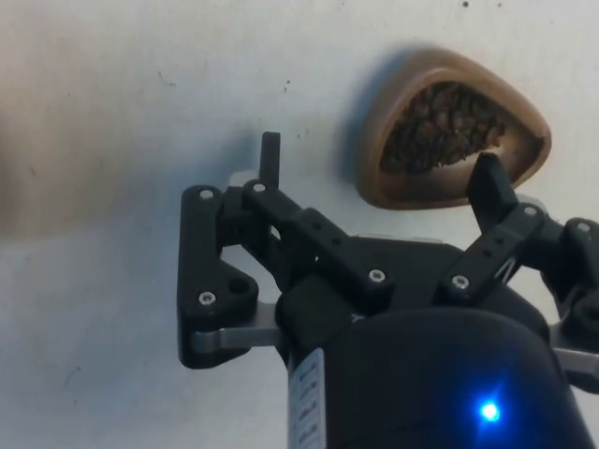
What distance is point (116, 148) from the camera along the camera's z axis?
254 millimetres

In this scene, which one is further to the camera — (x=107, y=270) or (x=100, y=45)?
(x=107, y=270)

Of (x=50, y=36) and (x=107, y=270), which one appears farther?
(x=107, y=270)

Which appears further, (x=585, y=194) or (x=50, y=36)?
(x=585, y=194)

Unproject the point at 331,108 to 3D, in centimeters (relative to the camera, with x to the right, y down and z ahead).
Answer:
(1.4, -5.7, 26.0)

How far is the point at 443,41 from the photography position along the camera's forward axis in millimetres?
249

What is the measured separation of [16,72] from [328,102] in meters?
0.128

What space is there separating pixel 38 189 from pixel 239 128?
9.5 centimetres

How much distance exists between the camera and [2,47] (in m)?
0.221

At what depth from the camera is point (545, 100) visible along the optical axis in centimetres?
27.6

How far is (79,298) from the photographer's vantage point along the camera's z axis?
0.304m

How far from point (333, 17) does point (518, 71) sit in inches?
3.65

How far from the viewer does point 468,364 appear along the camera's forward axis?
0.110 m

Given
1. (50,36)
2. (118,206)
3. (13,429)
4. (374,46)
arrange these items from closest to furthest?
(50,36)
(374,46)
(118,206)
(13,429)

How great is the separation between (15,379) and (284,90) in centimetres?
23.2

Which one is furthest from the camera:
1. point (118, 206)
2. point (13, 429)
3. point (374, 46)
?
point (13, 429)

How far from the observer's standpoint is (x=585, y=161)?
0.303 meters

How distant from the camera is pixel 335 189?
0.287 m

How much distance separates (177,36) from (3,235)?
5.06 inches

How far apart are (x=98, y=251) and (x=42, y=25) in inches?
4.39

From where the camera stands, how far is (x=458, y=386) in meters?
0.106

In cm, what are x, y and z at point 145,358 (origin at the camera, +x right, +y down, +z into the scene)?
(-9.3, 7.4, 34.1)

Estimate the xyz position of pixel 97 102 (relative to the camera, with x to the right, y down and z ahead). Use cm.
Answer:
(-8.5, -5.5, 24.0)
